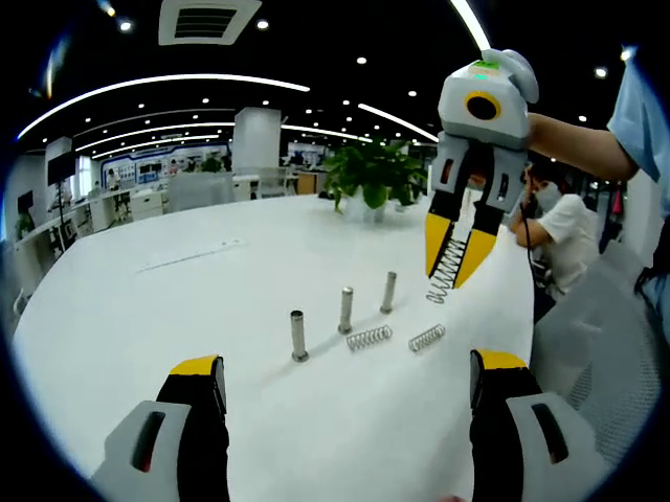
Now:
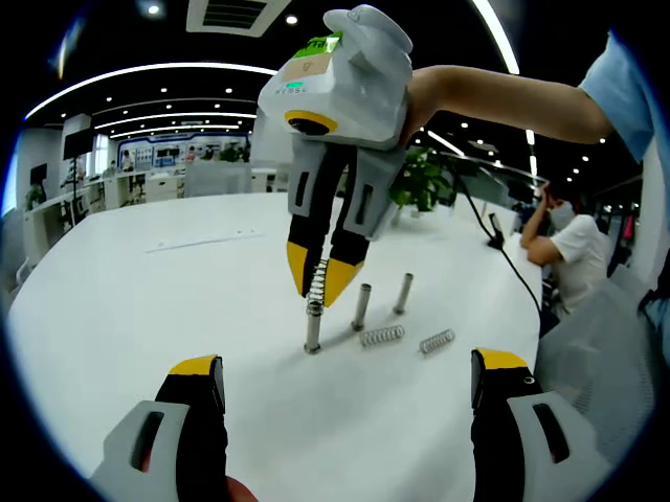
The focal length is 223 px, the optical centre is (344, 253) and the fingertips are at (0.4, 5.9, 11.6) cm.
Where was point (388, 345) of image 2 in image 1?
[377, 346]
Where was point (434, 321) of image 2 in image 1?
[423, 317]
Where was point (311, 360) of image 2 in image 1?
[300, 367]
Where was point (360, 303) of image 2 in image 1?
[344, 307]
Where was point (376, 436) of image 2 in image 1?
[370, 438]
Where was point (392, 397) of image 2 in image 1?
[383, 399]
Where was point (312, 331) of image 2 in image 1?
[297, 338]
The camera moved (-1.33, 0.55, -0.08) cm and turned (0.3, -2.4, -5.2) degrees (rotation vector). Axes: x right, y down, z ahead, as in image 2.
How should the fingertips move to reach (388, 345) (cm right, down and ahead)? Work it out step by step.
Match in image 1: (377, 346)
Lens distortion: too large to triangulate
Depth ~ 23.6 cm
Right of the camera ~ 5.1 cm
Down from the camera ~ 10.6 cm
Offset = (right, down, depth) - fingertips = (5.1, 10.6, 23.6) - (0.4, 5.9, 11.6) = (4.7, 4.7, 12.0) cm
Would closing now pinch that exact spot? no
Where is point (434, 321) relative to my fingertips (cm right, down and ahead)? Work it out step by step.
Match in image 1: (423, 317)
Lens distortion: small
With the camera's turn undone = (423, 317) rotated by (-0.3, 2.4, 5.2) degrees = (427, 327)
Shift in x = 427 - 434 = -7 px, too small to triangulate
Depth ~ 28.7 cm
Right of the camera ~ 12.9 cm
Down from the camera ~ 9.7 cm
Offset = (right, down, depth) - fingertips = (12.9, 9.7, 28.7) - (0.4, 5.9, 11.6) = (12.5, 3.8, 17.1) cm
Would closing now pinch that exact spot? no
